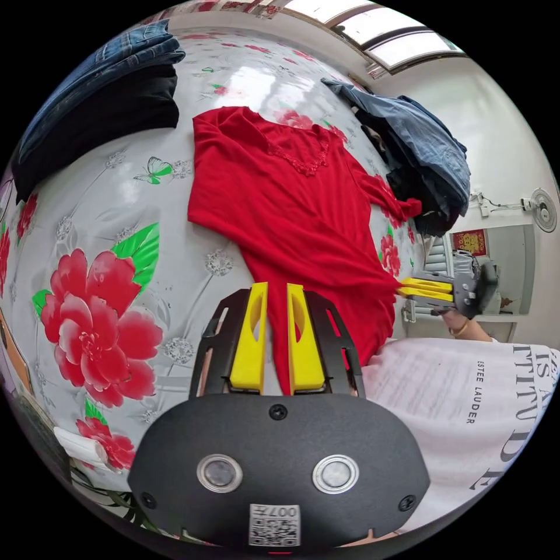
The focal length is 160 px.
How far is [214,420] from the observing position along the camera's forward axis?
41mm

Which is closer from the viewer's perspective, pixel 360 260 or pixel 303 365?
pixel 303 365

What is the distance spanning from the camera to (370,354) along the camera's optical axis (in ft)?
1.04

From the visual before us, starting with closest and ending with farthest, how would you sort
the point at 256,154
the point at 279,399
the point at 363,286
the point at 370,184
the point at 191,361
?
the point at 279,399, the point at 191,361, the point at 256,154, the point at 363,286, the point at 370,184

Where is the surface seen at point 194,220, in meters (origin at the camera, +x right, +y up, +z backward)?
(-0.104, 0.077, -0.172)

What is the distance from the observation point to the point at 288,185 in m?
0.24

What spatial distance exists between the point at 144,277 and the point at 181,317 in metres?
0.06

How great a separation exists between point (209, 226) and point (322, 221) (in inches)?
7.19

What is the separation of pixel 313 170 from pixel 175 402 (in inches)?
17.31

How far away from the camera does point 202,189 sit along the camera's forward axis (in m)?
0.18

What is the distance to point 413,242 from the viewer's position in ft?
1.76

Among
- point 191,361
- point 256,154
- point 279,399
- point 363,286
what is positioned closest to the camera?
point 279,399

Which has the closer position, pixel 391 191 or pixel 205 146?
pixel 205 146

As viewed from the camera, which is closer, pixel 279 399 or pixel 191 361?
pixel 279 399

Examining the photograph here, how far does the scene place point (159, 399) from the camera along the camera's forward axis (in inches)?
5.53

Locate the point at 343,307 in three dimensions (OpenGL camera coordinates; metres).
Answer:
(0.116, -0.043, -0.289)

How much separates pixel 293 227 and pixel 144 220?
200 mm

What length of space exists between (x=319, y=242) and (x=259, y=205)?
11.0 centimetres

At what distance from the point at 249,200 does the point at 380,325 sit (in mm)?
369

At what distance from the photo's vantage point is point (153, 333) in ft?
0.49

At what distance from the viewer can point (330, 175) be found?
0.971ft

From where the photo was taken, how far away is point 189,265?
0.568 ft

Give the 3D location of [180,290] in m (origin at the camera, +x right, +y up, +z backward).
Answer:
(-0.116, -0.007, -0.167)
